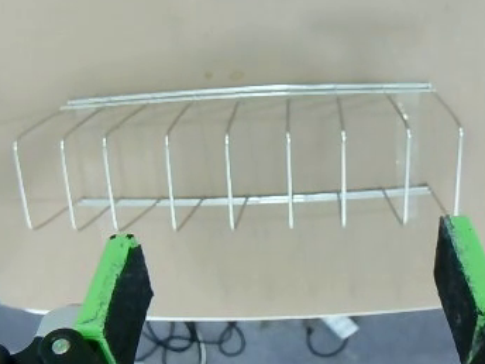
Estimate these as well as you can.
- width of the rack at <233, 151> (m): 0.115
